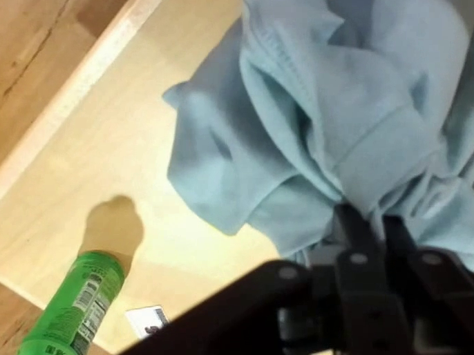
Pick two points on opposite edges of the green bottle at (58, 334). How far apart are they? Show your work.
Physical span: about 6.1 cm
Edges: (35, 323), (87, 349)
Span in pixels = sqrt((87 - 35)^2 + (349 - 323)^2) = 58 px
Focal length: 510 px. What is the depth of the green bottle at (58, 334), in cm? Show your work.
Distance = focal length * physical span / span in pixels = 510 * 6.1 / 58 = 53.6 cm
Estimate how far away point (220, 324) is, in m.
0.102
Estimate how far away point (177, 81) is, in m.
0.518
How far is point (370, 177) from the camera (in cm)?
15.6
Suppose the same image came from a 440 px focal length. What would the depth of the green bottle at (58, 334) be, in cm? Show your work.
Distance = focal length * physical span / span in pixels = 440 * 6.1 / 58 = 46.3 cm
